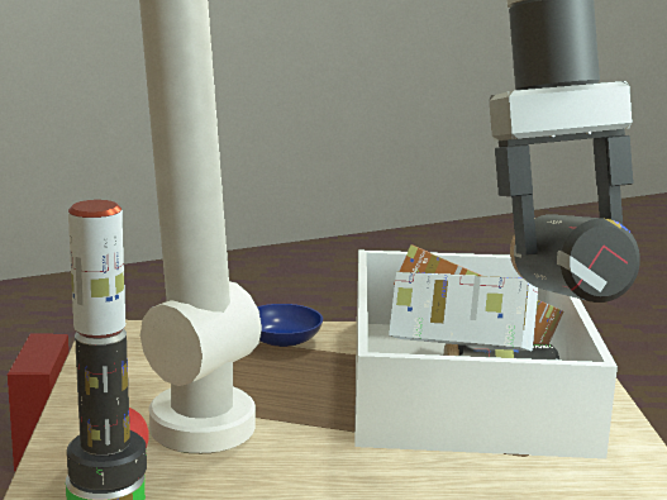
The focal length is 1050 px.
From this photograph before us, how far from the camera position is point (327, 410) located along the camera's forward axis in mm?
1367

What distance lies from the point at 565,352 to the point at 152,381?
572 millimetres

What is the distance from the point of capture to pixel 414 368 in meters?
1.25

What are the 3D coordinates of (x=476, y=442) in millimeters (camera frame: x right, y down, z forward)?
(171, 231, 1274)

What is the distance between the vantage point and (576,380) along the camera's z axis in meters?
1.25

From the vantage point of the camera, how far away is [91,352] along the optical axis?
1056 millimetres

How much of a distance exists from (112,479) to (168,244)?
275mm

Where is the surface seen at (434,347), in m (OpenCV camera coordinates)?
(0.150, 0.145, 1.569)

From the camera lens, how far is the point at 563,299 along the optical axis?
1.50m

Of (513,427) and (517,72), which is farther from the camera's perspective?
(513,427)

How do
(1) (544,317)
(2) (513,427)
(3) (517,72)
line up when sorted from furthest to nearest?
(1) (544,317) > (2) (513,427) > (3) (517,72)

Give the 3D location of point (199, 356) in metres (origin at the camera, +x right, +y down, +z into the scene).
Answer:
(-0.154, 0.122, 1.199)

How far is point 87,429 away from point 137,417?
4.83 inches

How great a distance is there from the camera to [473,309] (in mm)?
1329

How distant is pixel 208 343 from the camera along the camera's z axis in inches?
47.38

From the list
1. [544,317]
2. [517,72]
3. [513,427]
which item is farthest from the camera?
[544,317]

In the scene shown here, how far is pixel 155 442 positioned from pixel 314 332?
34.9cm

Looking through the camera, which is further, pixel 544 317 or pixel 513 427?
pixel 544 317

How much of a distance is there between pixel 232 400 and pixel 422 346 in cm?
38.5

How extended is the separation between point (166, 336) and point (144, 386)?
220 millimetres

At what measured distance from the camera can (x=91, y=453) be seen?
109.3 cm

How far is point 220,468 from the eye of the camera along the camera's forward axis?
1219mm
